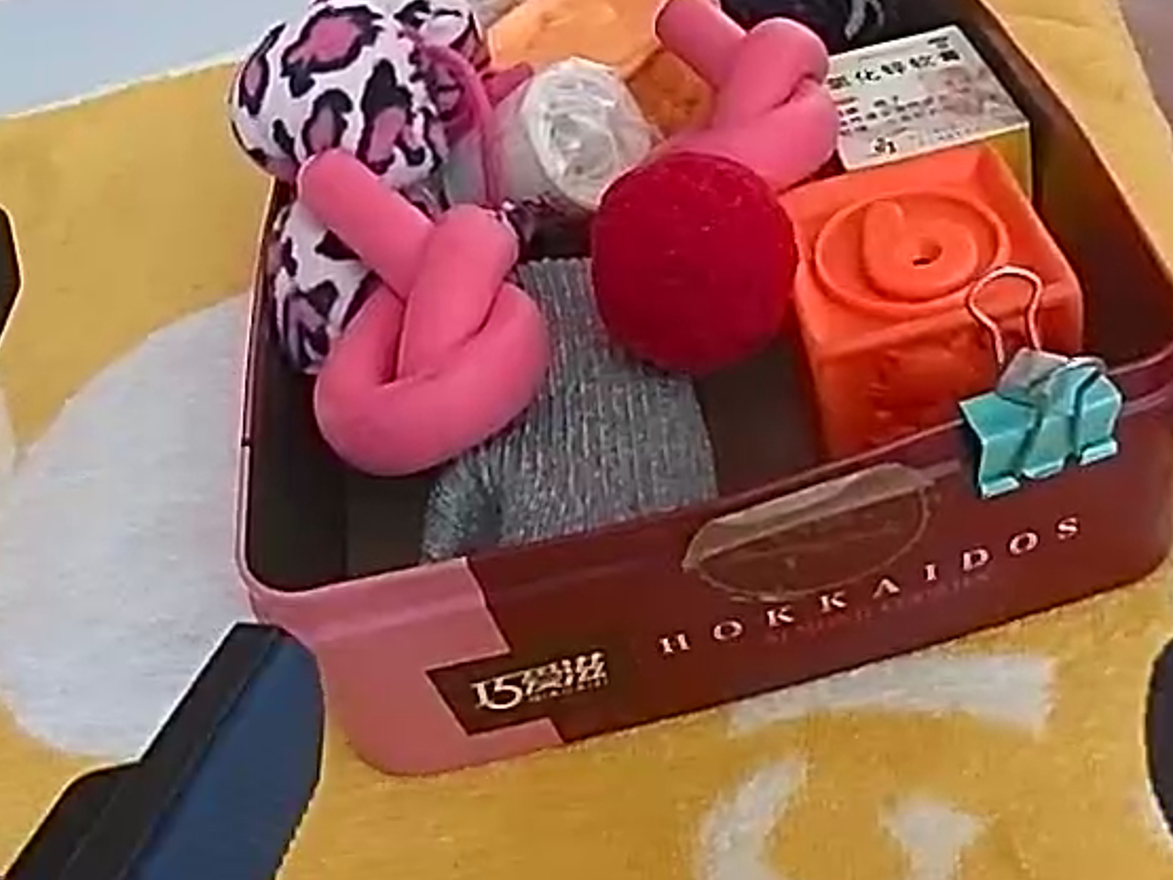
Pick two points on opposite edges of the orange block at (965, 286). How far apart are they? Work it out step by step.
Real size ≈ 5.2 cm
Opposite edges: (799, 326), (1068, 262)
Size in the image = √((1068 - 799)² + (326 - 262)²) = 277 px
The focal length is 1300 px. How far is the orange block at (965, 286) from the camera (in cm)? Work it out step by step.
Depth = focal length · real size / size in the image = 1300 · 5.2 / 277 = 24.4 cm
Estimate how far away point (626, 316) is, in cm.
24.0
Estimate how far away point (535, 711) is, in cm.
23.0
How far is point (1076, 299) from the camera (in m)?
0.234
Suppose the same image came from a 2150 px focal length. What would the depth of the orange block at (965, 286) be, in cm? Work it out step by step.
Depth = focal length · real size / size in the image = 2150 · 5.2 / 277 = 40.4 cm
